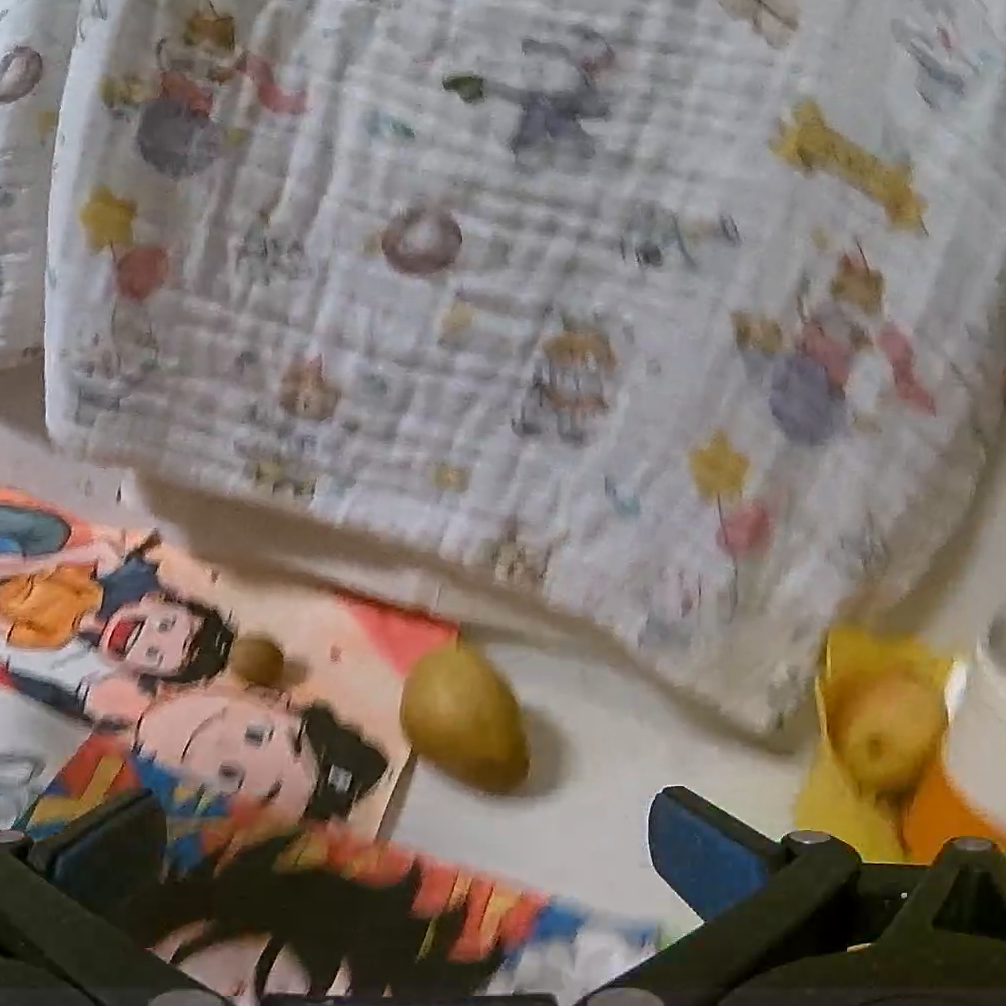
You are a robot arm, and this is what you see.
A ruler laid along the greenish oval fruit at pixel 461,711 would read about 73 mm.
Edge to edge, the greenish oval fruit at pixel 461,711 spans 51 mm.
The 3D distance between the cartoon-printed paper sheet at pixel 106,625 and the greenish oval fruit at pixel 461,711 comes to 212 mm.
